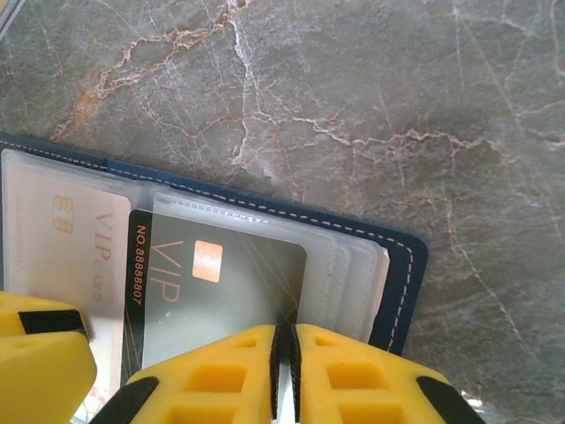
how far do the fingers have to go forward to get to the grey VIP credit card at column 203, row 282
around 1.2 centimeters

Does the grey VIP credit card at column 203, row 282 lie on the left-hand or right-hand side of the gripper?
left

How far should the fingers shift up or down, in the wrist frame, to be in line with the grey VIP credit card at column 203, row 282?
up by 1.0 centimeters

